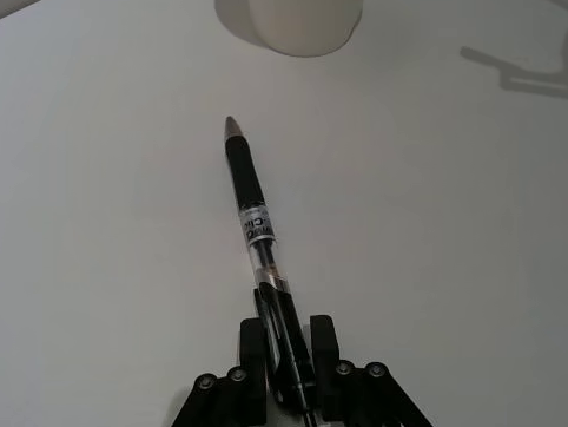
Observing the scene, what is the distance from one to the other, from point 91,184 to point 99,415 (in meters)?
0.096

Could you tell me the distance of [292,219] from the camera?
0.219 m

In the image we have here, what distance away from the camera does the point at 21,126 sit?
21.2 centimetres

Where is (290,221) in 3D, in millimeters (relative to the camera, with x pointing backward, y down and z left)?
(-218, 3, -3)

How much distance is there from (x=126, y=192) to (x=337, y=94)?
0.126 meters

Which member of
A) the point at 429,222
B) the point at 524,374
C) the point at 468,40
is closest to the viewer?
the point at 524,374

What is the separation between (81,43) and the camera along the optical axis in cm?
24.2

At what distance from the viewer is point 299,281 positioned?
206 mm

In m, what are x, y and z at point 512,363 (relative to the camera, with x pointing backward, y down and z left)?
(-0.204, 0.064, -0.097)

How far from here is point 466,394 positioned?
196mm

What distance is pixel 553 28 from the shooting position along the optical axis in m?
0.315

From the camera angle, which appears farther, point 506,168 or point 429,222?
point 506,168

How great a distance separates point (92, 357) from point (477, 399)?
0.155m

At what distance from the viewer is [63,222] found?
0.197 m

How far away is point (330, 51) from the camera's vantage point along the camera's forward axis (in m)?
0.267

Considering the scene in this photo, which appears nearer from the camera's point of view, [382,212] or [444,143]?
[382,212]

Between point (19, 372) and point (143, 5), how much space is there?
21.0 cm

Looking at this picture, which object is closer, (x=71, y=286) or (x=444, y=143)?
(x=71, y=286)

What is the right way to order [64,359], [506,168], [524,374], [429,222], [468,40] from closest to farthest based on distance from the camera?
[64,359] → [524,374] → [429,222] → [506,168] → [468,40]

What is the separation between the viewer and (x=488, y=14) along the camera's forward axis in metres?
0.313

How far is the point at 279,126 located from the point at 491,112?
128mm

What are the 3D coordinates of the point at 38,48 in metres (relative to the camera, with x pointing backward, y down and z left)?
(-0.234, -0.087, 0.130)

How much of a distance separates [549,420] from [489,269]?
0.211 ft
